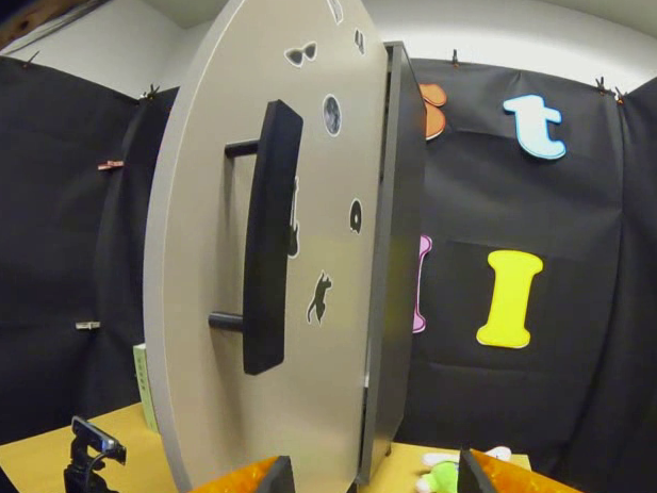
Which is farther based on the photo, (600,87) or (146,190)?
(146,190)

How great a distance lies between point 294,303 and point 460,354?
2.444 feet

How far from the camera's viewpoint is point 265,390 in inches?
7.79

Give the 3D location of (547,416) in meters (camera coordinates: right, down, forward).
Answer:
(0.642, 0.548, 0.732)

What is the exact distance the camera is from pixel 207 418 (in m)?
0.143

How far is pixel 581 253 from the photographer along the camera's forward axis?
0.747 metres

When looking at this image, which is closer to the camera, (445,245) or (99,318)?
(445,245)

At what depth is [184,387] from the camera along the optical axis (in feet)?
0.435

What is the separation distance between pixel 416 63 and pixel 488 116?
1.045ft

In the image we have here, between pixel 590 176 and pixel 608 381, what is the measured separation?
66.6 cm

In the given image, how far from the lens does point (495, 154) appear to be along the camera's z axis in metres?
0.834

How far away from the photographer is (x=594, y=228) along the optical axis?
0.738 metres

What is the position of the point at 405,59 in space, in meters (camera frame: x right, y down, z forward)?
(0.109, -0.355, 0.475)

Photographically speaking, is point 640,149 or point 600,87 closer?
point 640,149

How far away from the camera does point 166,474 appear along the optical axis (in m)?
0.540

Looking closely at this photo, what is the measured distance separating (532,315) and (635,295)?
31.1cm

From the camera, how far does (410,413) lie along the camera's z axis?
0.831 metres

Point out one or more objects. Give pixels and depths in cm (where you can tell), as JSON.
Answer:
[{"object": "green plush toy", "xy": [445, 478], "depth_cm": 46.0}, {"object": "dark bar handle", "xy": [267, 237]}]
